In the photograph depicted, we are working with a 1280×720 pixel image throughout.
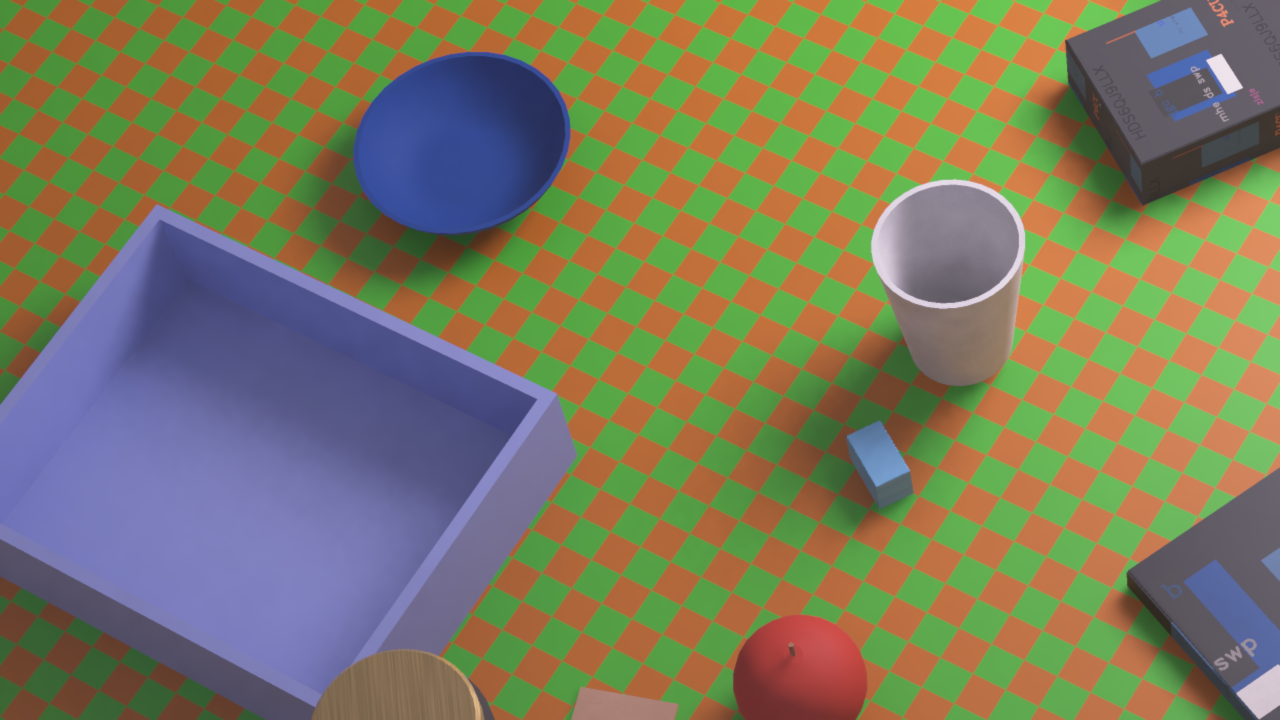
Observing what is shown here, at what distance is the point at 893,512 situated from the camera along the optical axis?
1.755 meters

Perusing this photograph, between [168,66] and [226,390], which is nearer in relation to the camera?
[226,390]

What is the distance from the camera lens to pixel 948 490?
175.7 cm

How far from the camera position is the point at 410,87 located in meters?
1.916

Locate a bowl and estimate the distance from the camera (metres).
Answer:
(462,143), 1.915 metres

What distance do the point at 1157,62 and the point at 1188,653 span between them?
33.8 centimetres

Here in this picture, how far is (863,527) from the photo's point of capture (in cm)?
175.3

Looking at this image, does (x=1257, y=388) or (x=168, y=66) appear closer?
(x=1257, y=388)

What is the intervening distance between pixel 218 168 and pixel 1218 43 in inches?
22.28

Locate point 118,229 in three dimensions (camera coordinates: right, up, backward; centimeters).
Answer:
(-29.6, 7.4, -192.4)

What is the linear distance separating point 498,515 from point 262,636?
0.142m

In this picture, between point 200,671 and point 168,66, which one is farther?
point 168,66

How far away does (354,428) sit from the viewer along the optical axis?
1.827 m

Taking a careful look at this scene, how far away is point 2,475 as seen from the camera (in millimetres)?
1810

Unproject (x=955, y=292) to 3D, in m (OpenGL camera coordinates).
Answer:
(0.168, 0.036, -1.808)

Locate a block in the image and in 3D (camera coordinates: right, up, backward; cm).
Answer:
(880, 464), at (12.4, -5.4, -174.4)

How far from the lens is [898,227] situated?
175.0 cm

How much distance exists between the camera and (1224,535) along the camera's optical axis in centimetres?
170.2

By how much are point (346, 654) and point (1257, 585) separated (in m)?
0.466
